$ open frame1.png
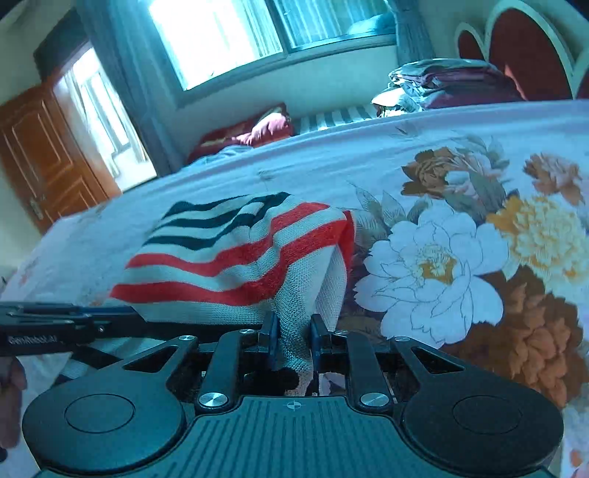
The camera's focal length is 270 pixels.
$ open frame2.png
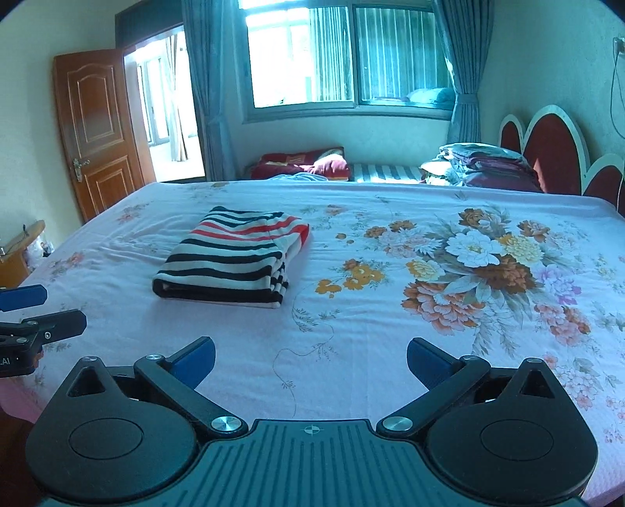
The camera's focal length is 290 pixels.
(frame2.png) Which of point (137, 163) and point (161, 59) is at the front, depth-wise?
point (137, 163)
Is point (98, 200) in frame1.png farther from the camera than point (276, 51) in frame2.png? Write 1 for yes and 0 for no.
1
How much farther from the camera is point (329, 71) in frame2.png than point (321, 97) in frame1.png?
0.288 meters
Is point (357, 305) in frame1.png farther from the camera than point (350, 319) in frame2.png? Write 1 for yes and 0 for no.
0
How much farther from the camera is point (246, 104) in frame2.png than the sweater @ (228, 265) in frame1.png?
1.843 meters
